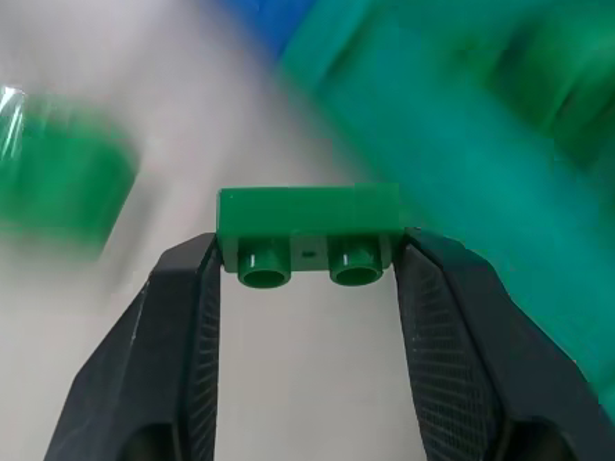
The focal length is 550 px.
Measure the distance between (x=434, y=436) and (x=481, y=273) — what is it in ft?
0.079

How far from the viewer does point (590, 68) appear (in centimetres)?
15.4

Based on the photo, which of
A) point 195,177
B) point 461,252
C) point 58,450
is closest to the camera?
point 58,450

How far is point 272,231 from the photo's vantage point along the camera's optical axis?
0.305 feet

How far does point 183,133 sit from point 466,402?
0.149 metres

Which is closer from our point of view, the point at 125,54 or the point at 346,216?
the point at 346,216

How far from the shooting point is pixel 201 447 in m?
0.068

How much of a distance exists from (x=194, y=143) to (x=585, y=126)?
126 millimetres

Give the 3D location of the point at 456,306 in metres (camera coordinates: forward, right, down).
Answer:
(0.070, 0.019, 0.010)

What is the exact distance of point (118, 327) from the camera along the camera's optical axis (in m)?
0.069

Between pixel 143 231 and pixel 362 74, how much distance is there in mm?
81

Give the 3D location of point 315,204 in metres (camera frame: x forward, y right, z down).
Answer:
(0.095, 0.001, -0.005)

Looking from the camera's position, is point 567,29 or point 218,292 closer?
point 218,292

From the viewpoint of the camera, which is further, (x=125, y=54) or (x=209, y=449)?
(x=125, y=54)

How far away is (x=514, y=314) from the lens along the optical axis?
0.069 meters

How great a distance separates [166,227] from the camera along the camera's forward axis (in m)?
0.166

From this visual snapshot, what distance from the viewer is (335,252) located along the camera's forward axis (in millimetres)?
97

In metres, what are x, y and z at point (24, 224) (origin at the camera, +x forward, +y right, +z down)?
(0.141, -0.075, -0.001)

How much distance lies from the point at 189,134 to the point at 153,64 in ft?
0.138

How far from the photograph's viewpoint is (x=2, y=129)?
0.150 metres

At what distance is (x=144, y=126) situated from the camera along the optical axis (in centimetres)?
19.1

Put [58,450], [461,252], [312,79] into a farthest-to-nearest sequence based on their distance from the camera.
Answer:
[312,79], [461,252], [58,450]
